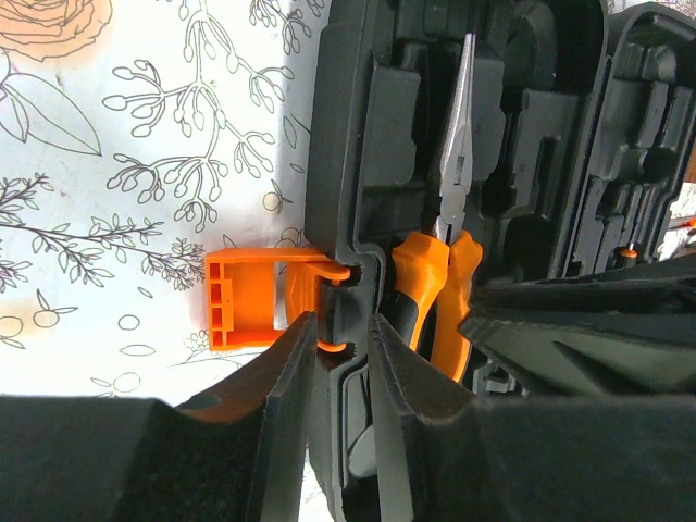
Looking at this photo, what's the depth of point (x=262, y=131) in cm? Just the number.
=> 14.6
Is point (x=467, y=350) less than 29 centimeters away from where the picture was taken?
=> Yes.
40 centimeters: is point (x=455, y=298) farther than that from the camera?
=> No.
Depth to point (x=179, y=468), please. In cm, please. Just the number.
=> 4.0
